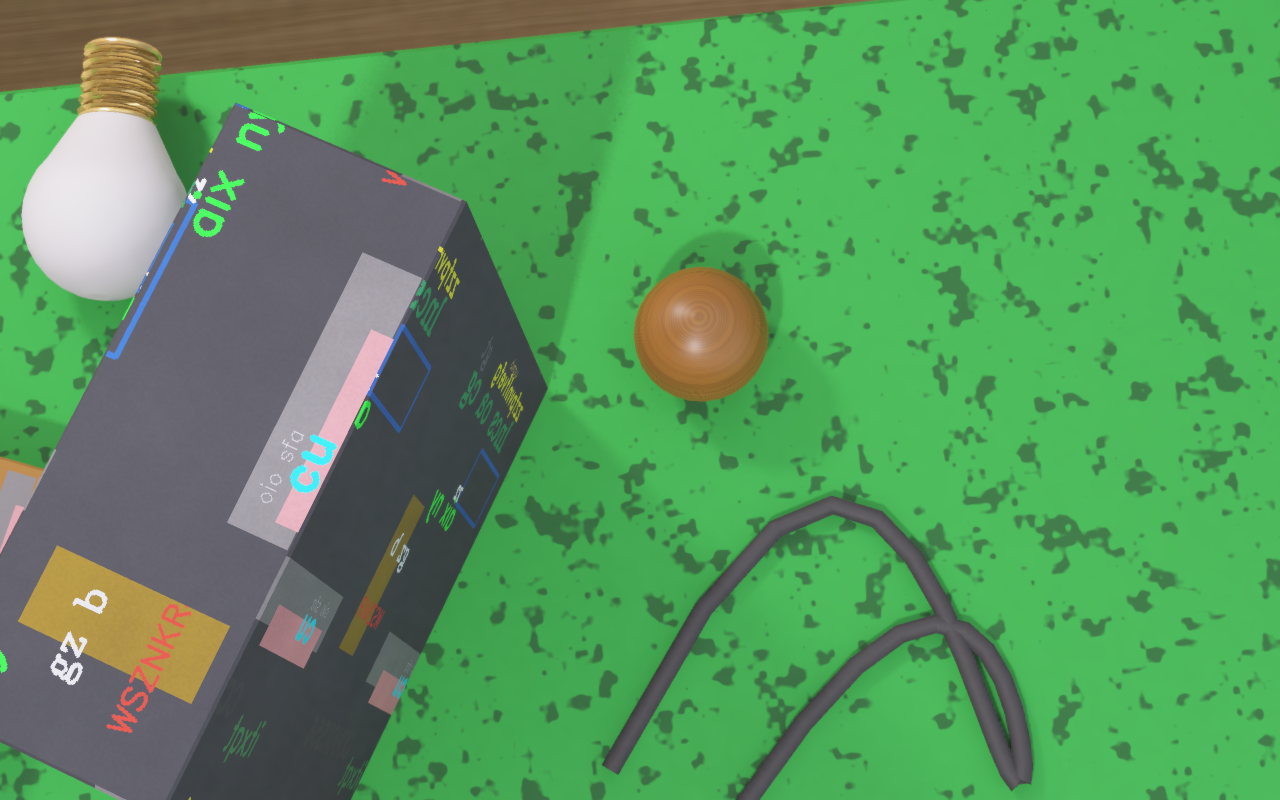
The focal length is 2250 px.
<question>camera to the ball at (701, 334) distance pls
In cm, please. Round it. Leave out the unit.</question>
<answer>69</answer>
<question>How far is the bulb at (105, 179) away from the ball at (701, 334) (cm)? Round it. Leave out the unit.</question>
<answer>19</answer>
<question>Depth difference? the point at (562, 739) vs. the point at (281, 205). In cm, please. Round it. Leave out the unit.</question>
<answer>16</answer>
